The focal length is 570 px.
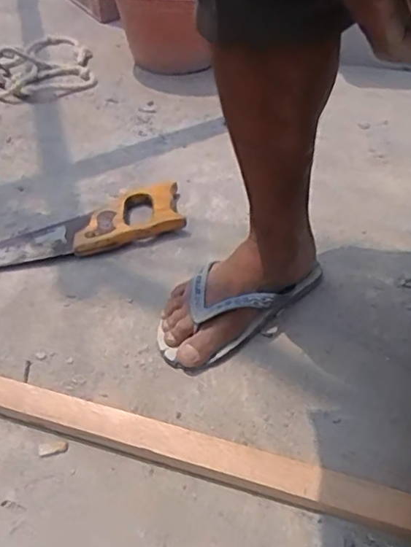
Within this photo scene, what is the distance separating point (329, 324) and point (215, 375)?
15.3cm

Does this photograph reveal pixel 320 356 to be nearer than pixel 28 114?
Yes

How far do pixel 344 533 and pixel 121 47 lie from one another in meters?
1.10

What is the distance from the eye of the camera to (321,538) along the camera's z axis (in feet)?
1.52

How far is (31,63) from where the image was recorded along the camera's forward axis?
3.869 feet

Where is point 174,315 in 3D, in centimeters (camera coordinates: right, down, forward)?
(-3.6, 4.8, 62.6)

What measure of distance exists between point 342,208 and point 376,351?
25.7 centimetres

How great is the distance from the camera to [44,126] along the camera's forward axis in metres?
1.01

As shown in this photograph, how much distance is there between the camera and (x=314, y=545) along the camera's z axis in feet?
1.51

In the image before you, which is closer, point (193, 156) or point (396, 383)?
point (396, 383)

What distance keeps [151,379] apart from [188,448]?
10.9cm

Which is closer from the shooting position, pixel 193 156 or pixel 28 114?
pixel 193 156

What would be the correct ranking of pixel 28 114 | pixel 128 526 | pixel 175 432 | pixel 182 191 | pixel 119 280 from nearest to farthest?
pixel 128 526 → pixel 175 432 → pixel 119 280 → pixel 182 191 → pixel 28 114

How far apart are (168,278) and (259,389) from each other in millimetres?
201

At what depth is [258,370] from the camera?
602 mm

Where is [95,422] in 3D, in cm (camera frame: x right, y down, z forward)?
(-10.7, 14.6, 53.2)

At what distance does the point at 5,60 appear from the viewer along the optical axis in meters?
1.15

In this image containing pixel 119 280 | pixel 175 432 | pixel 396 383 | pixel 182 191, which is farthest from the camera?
pixel 182 191

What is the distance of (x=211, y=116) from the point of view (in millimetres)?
1019

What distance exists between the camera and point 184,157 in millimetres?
926

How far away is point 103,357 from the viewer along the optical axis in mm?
623

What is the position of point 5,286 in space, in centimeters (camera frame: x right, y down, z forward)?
(-25.2, 1.9, 70.0)

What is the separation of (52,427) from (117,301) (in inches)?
7.57
